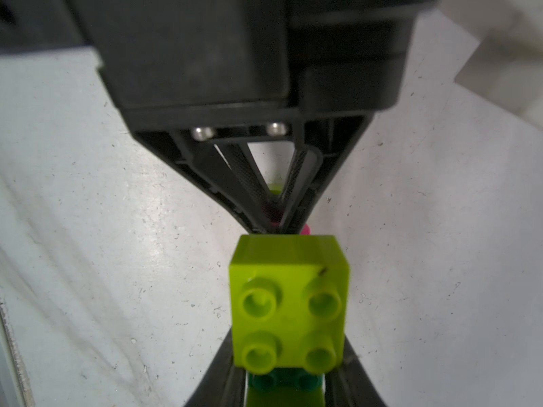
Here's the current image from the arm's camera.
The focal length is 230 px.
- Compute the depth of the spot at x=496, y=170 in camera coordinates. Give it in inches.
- Approximately 6.4in.
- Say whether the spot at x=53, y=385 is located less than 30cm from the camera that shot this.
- Yes
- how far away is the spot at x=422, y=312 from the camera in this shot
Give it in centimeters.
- It's roughly 18.8cm from the lens.
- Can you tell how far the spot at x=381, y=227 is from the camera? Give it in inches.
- The spot at x=381, y=227 sits about 6.6in away.
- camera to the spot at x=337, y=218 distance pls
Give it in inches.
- Its depth is about 6.4in.
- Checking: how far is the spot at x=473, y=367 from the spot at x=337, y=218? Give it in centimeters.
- About 20.8cm, straight-line.
